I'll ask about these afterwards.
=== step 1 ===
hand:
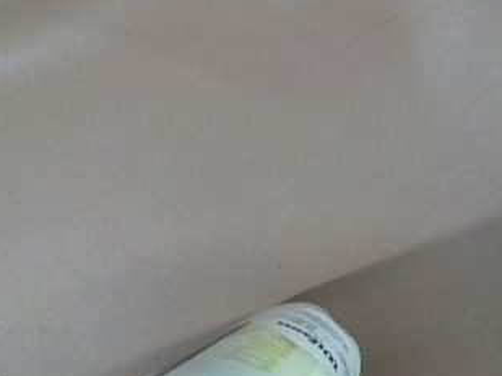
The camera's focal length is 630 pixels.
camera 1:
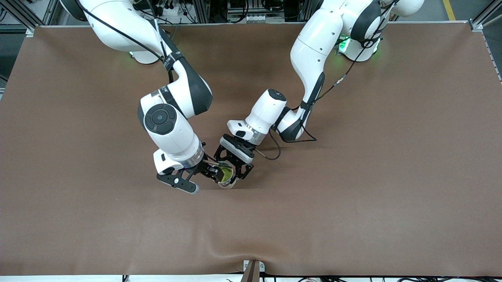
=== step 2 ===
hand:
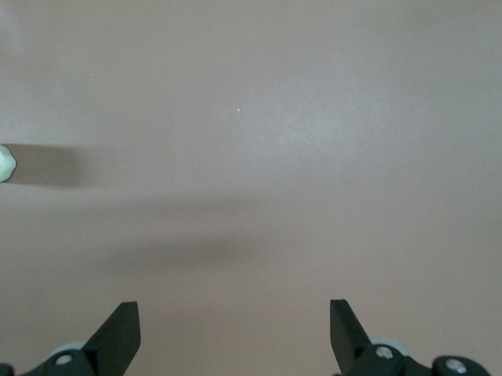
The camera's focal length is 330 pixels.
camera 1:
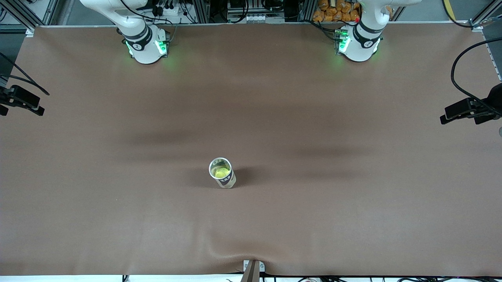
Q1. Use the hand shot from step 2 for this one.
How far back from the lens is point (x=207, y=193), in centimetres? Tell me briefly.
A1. 62 cm or so.

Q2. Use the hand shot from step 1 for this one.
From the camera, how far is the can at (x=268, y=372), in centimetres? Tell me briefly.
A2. 22 cm or so.

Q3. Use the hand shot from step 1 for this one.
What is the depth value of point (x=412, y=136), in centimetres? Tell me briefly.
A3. Looks like 35 cm.

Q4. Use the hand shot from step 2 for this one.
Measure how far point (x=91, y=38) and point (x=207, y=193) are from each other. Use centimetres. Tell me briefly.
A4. 35 cm

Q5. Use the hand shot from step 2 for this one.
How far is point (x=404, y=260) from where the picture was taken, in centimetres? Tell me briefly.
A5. 62 cm, roughly.

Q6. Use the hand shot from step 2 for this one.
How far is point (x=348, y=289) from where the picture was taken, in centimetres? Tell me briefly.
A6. About 63 cm from the camera.

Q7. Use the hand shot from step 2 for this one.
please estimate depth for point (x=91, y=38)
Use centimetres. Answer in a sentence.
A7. That's 59 cm.

